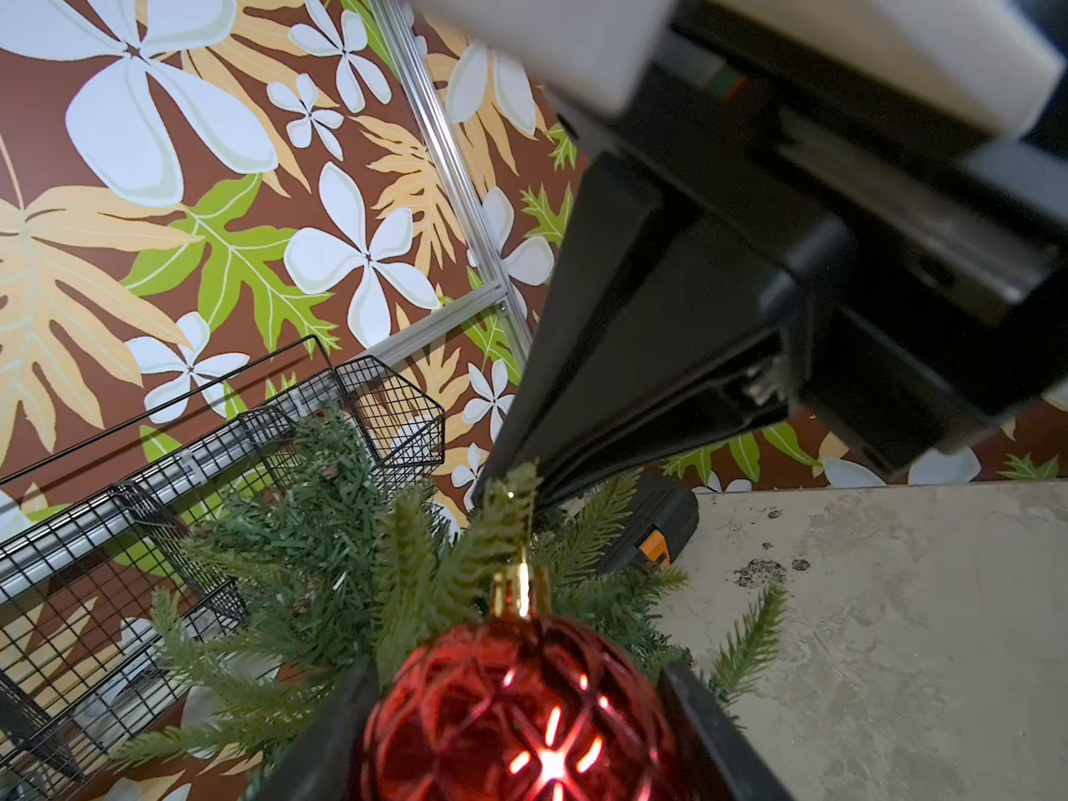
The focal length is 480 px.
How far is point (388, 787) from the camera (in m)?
0.063
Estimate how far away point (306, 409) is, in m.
0.512
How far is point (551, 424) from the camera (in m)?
0.102
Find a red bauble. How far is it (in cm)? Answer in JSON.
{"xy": [524, 736], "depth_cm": 6.4}
